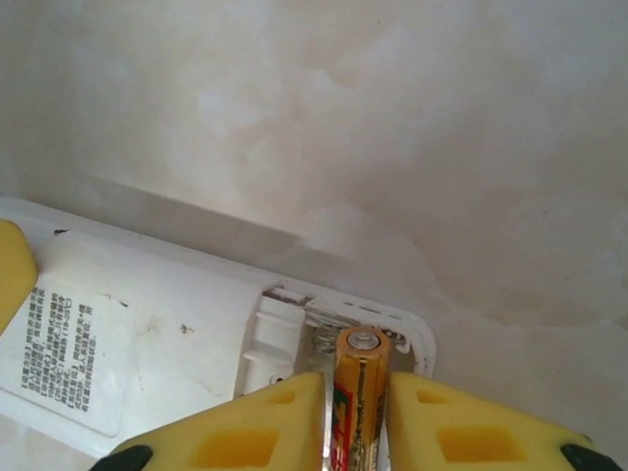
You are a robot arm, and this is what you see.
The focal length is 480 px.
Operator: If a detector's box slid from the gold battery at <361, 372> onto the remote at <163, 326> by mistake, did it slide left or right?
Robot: left
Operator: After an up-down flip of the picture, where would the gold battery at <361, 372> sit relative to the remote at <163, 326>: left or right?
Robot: right
